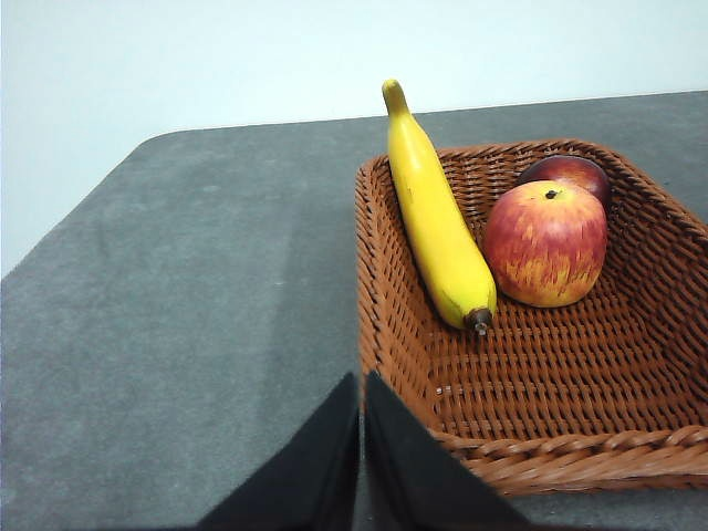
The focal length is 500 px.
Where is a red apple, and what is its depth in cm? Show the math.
Pixel: (544, 243)
Edges: (545, 180), (545, 306)
Size in pixels = 306 - 180 = 126 px
Physical size ≈ 7.5 cm
Distance = focal length · physical size / size in pixels = 500 · 7.5 / 126 = 29.8 cm
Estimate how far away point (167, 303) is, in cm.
35.2
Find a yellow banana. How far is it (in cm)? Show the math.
Pixel: (437, 221)
Edges: (401, 214), (452, 192)
Size in pixels = √((452 - 401)² + (214 - 192)²) = 56 px
Physical size ≈ 3.7 cm
Distance = focal length · physical size / size in pixels = 500 · 3.7 / 56 = 33.0 cm
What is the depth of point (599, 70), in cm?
68.9
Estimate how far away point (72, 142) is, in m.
0.695
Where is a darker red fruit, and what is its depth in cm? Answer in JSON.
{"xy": [570, 172], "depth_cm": 33.3}
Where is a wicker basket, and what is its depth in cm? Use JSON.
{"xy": [531, 443], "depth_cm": 17.5}
